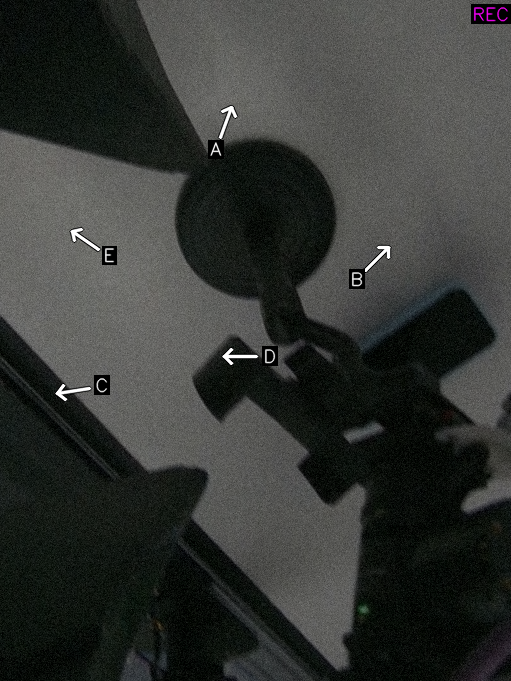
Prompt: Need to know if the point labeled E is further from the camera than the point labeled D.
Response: yes

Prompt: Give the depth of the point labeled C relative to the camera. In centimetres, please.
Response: 42.1 cm

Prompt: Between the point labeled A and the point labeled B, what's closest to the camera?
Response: the point labeled A

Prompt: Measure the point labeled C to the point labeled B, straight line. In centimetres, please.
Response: 29.3 cm

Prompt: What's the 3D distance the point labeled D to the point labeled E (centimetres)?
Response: 23.0 cm

